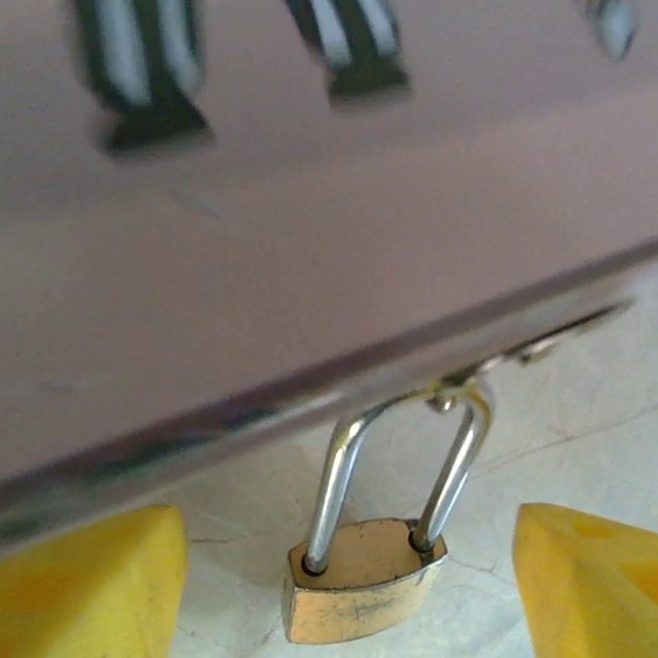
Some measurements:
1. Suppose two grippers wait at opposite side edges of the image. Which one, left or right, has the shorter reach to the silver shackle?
right
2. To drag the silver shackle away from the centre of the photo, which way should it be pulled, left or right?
right
